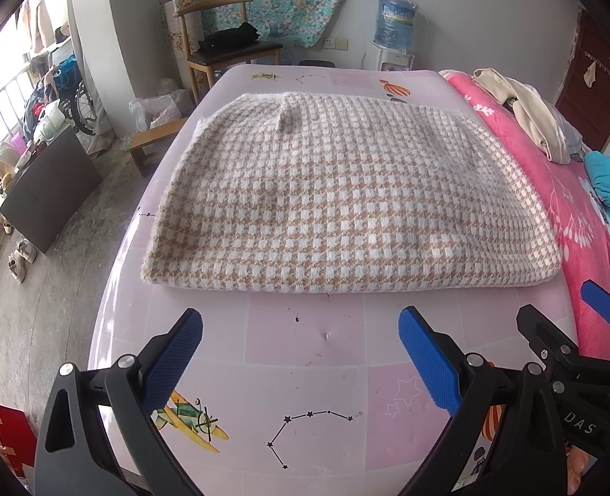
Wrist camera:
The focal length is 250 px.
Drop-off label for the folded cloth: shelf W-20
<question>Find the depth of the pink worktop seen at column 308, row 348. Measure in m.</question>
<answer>Around 0.191 meters.</answer>
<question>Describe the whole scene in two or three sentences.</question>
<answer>A checked cloth in white and tan lies spread on a pale pink surface printed with cartoon pictures and star patterns, with black and blue gripper fingers in the foreground. Behind it are a wooden chair with a black item on its seat and a water dispenser against a grey wall. Shoes and assorted belongings sit on the left, and a bright pink floral fabric with clothes on it is on the right.</answer>
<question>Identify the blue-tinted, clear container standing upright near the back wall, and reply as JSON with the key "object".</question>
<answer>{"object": "water bottle"}</answer>
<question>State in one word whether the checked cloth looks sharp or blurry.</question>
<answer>Sharp</answer>
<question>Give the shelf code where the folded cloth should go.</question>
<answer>The folded cloth should go to shelf W-20.</answer>
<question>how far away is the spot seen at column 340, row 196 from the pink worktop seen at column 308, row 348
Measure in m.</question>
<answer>Looks like 0.134 meters.</answer>
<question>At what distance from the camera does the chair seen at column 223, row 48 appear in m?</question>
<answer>0.858 meters or so.</answer>
